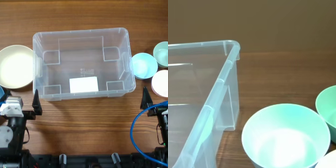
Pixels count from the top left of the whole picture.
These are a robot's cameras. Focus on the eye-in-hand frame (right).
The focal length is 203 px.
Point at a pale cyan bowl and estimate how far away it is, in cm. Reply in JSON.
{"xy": [286, 134], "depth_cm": 32.5}
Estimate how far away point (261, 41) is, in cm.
62.7
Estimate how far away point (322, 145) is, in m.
0.268
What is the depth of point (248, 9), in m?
0.586
